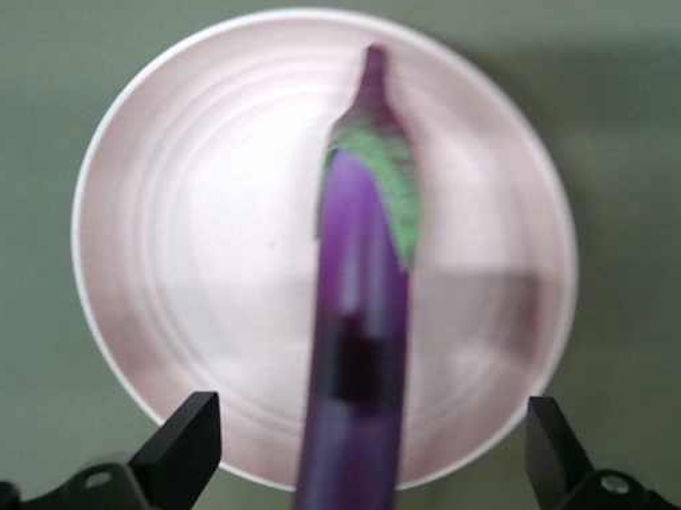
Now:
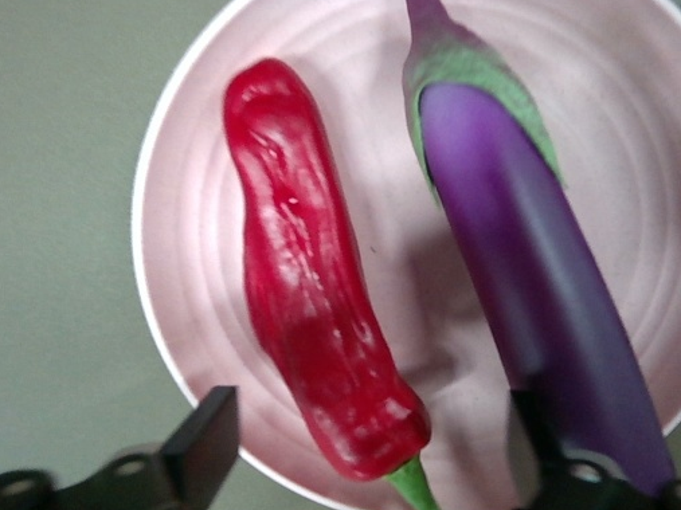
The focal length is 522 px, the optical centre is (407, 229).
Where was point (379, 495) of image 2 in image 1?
hidden
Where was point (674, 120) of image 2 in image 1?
[535, 252]
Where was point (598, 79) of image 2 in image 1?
[493, 194]
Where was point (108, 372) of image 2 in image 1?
[38, 248]
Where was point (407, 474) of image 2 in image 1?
hidden
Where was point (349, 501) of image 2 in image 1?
hidden
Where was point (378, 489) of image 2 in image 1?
hidden
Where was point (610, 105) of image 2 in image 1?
[495, 218]
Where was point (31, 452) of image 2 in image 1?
out of view
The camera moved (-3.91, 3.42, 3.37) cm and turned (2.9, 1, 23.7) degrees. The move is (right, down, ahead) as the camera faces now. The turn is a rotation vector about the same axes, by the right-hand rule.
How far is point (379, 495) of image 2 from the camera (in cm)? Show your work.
Match in image 1: hidden, so can't triangulate
Estimated depth ≈ 18.7 cm
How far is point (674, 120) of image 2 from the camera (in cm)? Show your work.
Match in image 1: (535, 252)
Lens distortion: small
With the camera's turn undone = (535, 252) rotated by (-2.9, -1, -23.7) degrees = (530, 226)
Disparity in x = 530 − 674 = -144 px
Pixels from centre = 530 − 407 = 123 px
Depth = (focal length × move right − pixels from centre × move ahead) ÷ disparity = (522 × (-3.91) − 123 × 3.37) ÷ (-144) = (-2041.02 − 414.51) ÷ (-144) = -2455.53 ÷ (-144) = 17.1 cm
